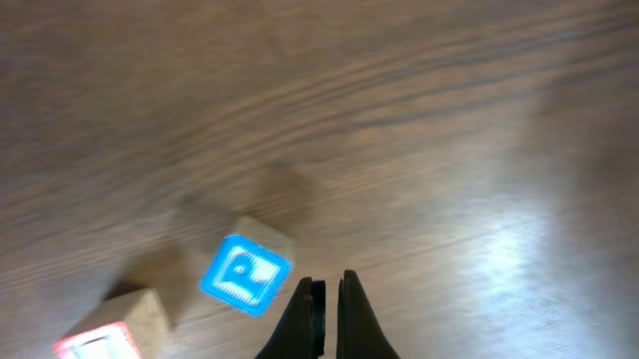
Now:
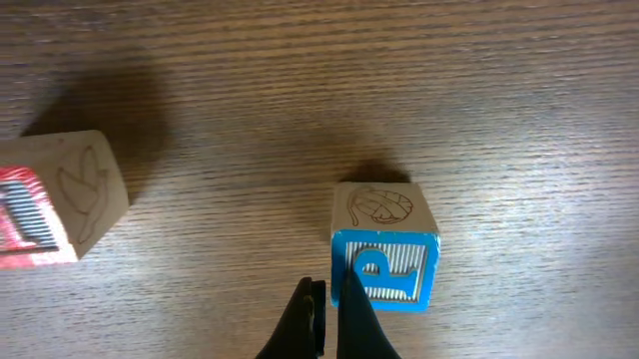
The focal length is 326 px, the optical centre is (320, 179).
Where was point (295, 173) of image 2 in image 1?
hidden
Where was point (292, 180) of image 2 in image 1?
hidden
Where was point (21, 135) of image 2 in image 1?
[104, 300]
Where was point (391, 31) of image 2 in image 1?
[310, 197]
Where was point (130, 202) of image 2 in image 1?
[170, 331]
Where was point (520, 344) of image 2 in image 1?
out of view
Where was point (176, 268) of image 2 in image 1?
out of view
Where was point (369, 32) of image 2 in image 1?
[298, 200]
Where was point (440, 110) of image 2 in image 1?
[353, 232]
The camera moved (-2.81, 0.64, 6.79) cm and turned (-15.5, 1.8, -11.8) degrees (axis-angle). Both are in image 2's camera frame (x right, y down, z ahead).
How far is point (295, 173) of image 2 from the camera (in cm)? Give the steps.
Same point in image 1: hidden, so can't triangulate
Estimated depth ~ 11.4 cm
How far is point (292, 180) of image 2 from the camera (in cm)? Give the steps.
Same point in image 1: hidden, so can't triangulate
Estimated depth ~ 11.5 cm
